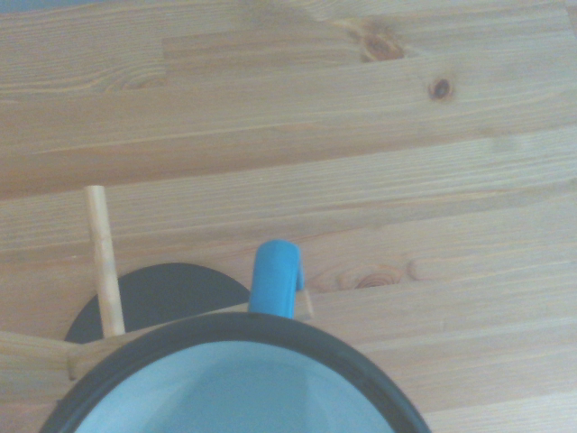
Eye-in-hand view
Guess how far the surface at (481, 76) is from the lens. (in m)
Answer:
Approximately 0.455 m.
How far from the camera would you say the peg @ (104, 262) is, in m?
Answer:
Somewhere near 0.400 m.
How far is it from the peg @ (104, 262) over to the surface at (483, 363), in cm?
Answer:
I get 28.4 cm.
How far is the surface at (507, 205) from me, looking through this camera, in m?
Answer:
Maybe 0.427 m.
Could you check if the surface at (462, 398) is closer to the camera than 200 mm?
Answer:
no
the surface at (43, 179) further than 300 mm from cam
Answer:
yes
